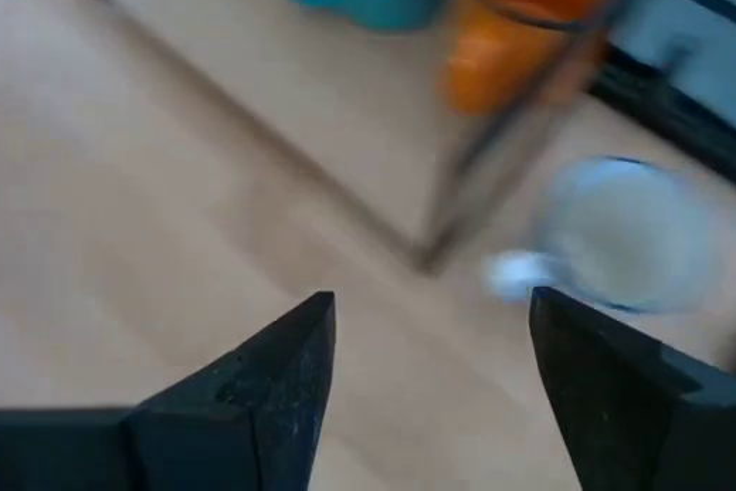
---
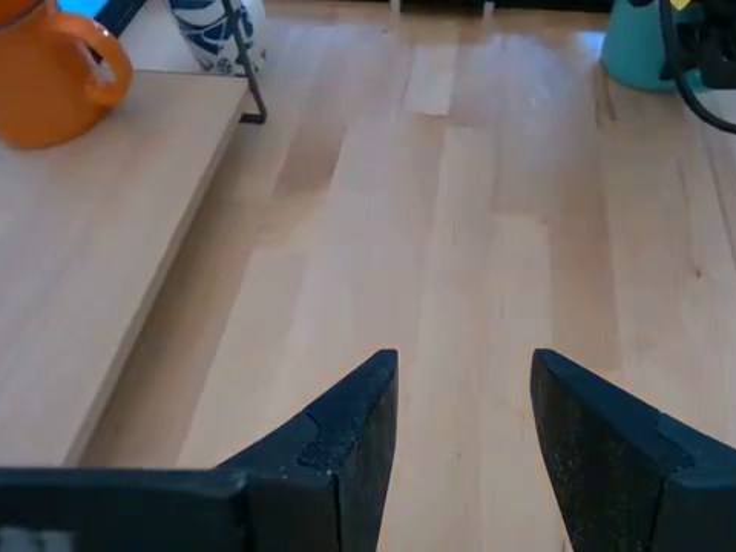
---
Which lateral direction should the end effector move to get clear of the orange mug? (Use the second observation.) right
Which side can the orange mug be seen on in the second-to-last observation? right
